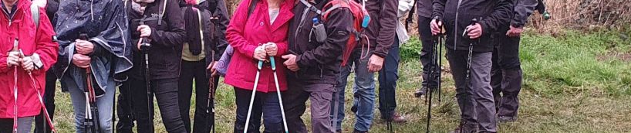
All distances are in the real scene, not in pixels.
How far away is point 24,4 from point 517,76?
3.62 m

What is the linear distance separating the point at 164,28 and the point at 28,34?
768mm

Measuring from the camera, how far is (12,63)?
5489 millimetres

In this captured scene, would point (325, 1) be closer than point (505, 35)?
Yes

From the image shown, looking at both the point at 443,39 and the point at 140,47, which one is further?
the point at 443,39

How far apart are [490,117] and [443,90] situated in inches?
72.9

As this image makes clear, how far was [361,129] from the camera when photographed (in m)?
7.30

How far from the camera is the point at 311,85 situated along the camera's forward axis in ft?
19.7

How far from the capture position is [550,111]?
828 centimetres

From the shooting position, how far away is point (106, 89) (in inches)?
237

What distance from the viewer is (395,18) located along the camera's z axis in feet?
21.8

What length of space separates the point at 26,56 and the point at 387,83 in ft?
9.39

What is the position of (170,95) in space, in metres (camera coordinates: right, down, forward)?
(-0.82, 0.16, 6.17)

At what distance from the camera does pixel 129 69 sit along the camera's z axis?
20.4 ft

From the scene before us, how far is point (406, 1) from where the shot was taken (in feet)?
23.2

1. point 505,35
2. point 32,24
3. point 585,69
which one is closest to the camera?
point 32,24

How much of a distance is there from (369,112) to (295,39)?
1492 millimetres

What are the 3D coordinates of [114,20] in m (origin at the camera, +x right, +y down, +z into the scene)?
(-1.09, -0.25, 5.86)

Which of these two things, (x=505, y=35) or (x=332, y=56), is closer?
(x=332, y=56)

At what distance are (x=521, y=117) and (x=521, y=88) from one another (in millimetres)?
460

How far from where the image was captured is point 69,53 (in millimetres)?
5812

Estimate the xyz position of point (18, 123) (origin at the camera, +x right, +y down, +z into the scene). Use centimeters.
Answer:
(-155, 30, 564)

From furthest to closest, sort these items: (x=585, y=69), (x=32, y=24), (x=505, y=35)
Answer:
(x=585, y=69) → (x=505, y=35) → (x=32, y=24)
